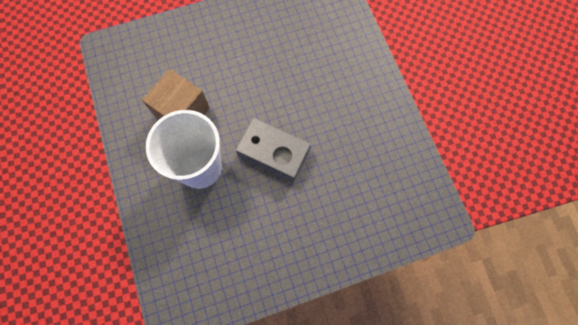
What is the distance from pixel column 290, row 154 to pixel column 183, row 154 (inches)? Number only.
5.3
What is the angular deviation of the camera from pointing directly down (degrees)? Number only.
17
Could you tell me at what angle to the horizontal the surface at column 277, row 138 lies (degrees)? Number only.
0
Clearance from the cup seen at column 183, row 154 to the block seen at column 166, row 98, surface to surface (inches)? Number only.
0.5
